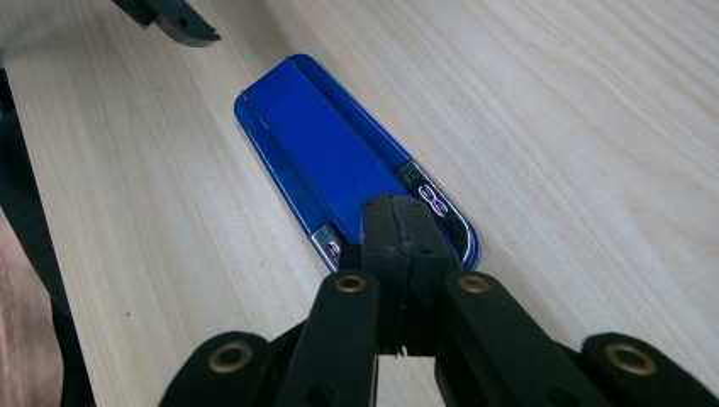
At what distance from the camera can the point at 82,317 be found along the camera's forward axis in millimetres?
178

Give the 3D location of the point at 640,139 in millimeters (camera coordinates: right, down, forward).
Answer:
(118, -27, 154)

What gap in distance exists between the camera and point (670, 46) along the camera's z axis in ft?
0.533

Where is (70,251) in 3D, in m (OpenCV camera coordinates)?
(-0.150, 0.025, 0.190)

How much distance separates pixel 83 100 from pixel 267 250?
154 mm

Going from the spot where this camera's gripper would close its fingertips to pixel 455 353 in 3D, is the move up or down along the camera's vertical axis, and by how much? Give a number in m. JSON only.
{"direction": "down", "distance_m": 0.022}

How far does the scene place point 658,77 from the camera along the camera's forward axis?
160 mm

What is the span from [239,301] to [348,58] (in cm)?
13.1

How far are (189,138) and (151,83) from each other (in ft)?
0.156

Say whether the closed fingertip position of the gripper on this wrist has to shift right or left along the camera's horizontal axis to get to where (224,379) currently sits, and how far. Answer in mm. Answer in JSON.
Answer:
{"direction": "left", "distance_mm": 28}

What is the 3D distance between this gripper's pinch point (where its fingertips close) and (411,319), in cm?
3.8

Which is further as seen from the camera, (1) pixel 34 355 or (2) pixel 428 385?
(1) pixel 34 355

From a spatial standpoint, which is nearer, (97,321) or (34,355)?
(97,321)

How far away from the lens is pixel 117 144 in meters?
0.204

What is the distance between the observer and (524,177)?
0.519 ft

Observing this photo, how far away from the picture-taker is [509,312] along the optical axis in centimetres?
6.3

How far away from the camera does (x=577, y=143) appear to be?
0.158 meters

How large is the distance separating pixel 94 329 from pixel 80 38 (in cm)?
18.3

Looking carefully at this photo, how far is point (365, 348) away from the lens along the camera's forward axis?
5.5 centimetres

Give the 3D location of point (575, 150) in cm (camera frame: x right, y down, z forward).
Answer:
(9.3, -2.3, 15.7)

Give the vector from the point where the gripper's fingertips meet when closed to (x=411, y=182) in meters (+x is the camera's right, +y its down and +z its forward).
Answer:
(0.013, -0.015, 0.039)

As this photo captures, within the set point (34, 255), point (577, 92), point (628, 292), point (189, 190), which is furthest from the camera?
point (34, 255)

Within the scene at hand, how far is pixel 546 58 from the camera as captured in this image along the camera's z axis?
17.1 centimetres

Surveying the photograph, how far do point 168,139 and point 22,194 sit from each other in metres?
0.099

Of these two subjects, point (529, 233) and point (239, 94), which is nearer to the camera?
point (529, 233)

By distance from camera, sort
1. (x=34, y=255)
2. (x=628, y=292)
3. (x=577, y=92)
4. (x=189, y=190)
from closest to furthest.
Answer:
(x=628, y=292) → (x=577, y=92) → (x=189, y=190) → (x=34, y=255)
